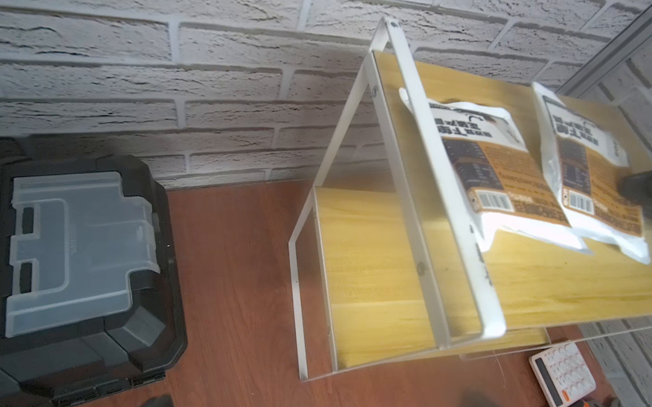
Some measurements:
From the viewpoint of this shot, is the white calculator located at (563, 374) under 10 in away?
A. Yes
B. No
B.
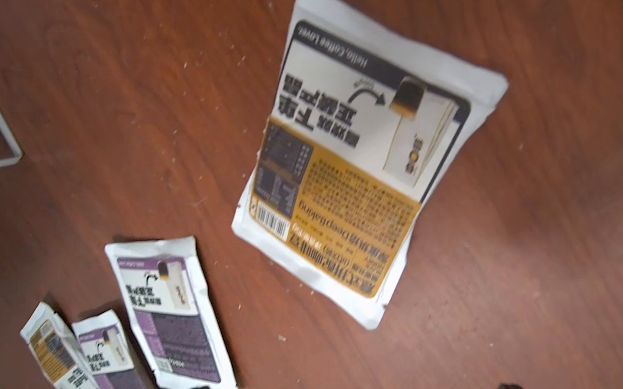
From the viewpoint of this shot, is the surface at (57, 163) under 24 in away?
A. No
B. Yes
B.
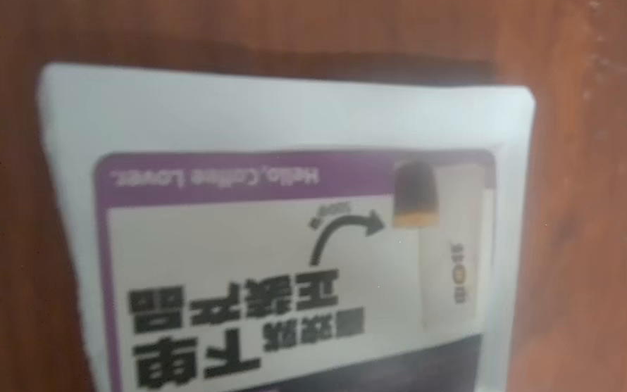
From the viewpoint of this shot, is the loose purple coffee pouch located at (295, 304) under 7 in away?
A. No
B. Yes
B.
